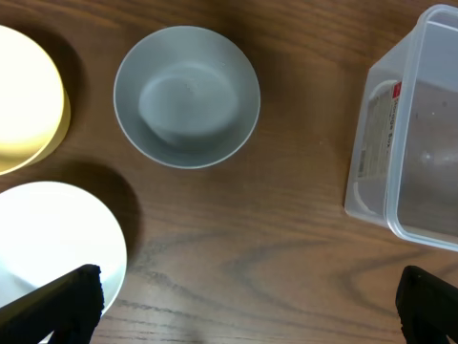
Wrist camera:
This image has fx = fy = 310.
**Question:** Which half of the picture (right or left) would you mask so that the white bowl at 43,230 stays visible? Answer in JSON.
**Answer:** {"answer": "right"}

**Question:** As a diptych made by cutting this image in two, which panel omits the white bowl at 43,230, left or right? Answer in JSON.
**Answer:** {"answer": "right"}

